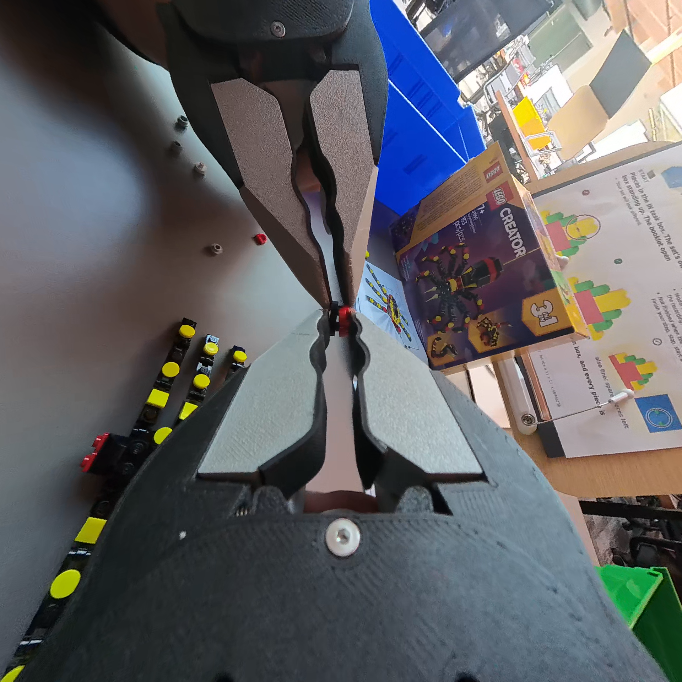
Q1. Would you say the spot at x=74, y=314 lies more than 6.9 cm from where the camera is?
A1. yes

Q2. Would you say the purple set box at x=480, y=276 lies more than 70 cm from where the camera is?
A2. no

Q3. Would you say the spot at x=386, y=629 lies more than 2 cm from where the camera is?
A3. yes

